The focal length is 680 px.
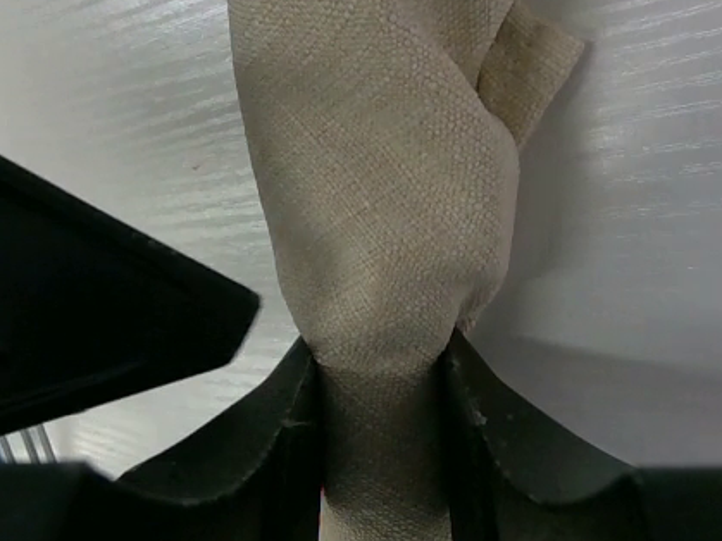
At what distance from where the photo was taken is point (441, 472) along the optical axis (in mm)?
131

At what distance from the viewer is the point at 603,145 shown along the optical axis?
0.373 ft

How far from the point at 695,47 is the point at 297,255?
0.248 ft

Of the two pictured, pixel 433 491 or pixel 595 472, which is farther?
pixel 433 491

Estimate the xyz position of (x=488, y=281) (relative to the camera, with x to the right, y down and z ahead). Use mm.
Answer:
(24, 2, 124)

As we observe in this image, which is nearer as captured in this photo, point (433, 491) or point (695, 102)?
point (695, 102)

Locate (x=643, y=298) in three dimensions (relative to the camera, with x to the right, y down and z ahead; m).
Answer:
(0.051, 0.005, 0.119)

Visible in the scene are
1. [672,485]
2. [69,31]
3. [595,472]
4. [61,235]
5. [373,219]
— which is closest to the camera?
[672,485]

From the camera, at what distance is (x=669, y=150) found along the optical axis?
0.352 feet

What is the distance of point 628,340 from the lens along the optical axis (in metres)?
0.124

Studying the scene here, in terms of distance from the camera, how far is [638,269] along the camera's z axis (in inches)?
4.64

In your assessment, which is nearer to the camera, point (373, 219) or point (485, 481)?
point (485, 481)

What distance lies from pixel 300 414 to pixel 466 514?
2.8 centimetres

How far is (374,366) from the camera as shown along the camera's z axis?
0.123m

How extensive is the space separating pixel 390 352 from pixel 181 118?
9.8 centimetres

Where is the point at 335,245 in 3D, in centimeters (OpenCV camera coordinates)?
(-0.4, -0.5, 12.1)

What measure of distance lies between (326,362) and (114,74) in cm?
11.9

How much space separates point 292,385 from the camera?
0.112 metres

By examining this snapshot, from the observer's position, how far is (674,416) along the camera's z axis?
12.3 centimetres

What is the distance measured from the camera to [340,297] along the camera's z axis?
121mm

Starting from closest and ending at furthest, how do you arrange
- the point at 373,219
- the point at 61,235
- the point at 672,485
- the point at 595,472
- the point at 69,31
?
the point at 672,485
the point at 595,472
the point at 61,235
the point at 373,219
the point at 69,31

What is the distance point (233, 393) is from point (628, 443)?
123 mm

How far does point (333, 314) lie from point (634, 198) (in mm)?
57
